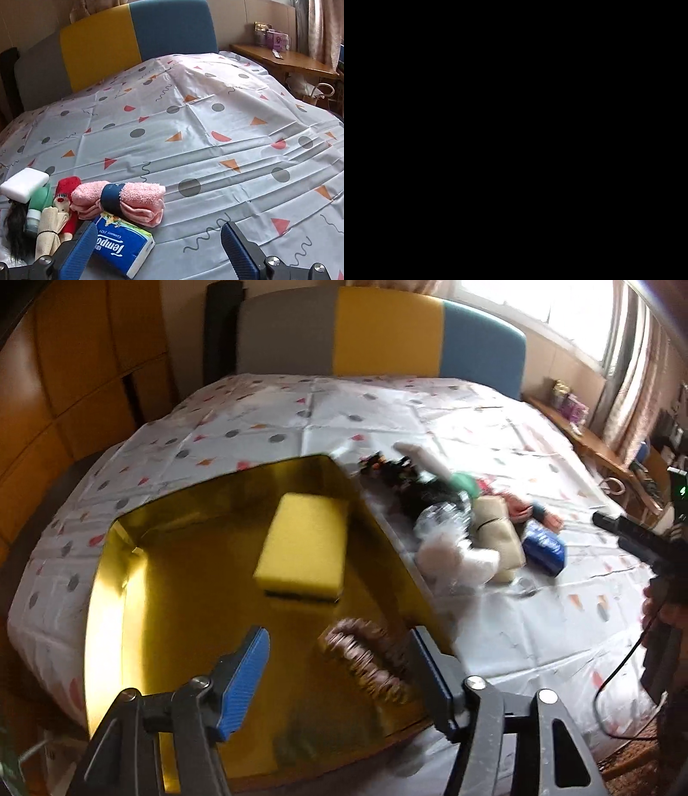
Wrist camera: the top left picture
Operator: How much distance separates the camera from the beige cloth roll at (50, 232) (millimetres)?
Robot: Looks like 157 millimetres.
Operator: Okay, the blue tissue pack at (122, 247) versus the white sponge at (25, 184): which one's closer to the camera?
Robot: The blue tissue pack is in front.
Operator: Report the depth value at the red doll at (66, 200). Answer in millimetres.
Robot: I'd say 210 millimetres.
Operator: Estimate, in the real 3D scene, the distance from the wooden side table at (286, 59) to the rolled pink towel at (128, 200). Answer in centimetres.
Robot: That's roughly 94.4 centimetres.
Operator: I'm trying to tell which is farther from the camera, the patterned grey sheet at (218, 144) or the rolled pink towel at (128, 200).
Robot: The patterned grey sheet is farther.
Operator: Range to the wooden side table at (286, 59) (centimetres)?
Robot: It's 70.5 centimetres away.
